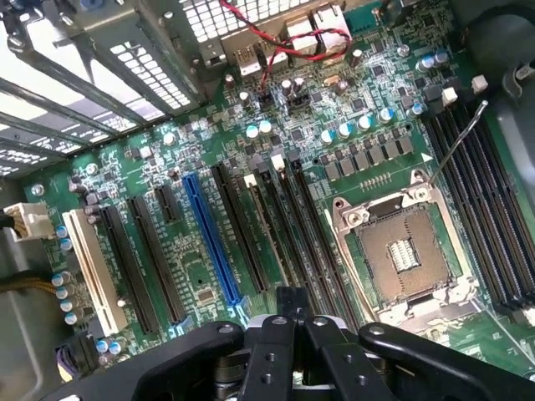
Q: Estimate the width of the open processor socket: is it above 3cm?
A: yes
Q: The ram is where the open processor socket has to end up. Which way does it move, left or right?
A: left
